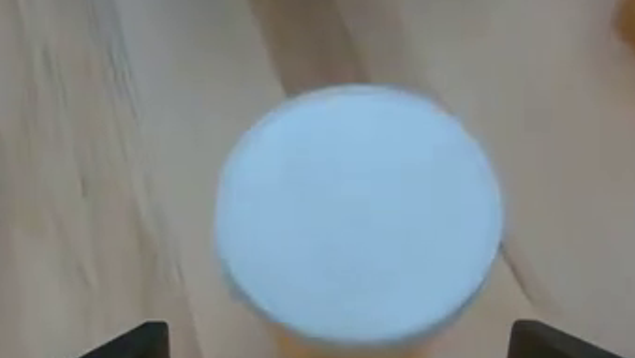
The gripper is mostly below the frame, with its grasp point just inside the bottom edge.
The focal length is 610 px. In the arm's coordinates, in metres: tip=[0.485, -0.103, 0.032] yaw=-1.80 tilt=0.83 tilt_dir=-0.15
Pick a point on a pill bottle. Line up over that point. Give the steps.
Pill bottle: at (356, 237)
Going straight down, the gripper lands at: (342, 344)
Gap right in the picture ≈ 0.003 m
Gap up in the picture ≈ 0.011 m
Picture right, in the arm's axes = (cos(yaw), sin(yaw)) = (cos(-1.80), sin(-1.80)) = (-0.227, -0.974)
Picture up, in the arm's axes = (-sin(yaw), cos(yaw)) = (0.974, -0.227)
Move = gap right × picture right + gap up × picture up = 0.003 × (-0.227, -0.974) + 0.011 × (0.974, -0.227) = (0.010, -0.005) m
Target = tip + move = (0.485, -0.103) + (0.010, -0.005) = (0.495, -0.108) m
Length of the move = √(0.010² + (-0.005)²) = 0.011 m
Lined up before the move (within 0.02 m)? 0.011 < 0.02, so yes
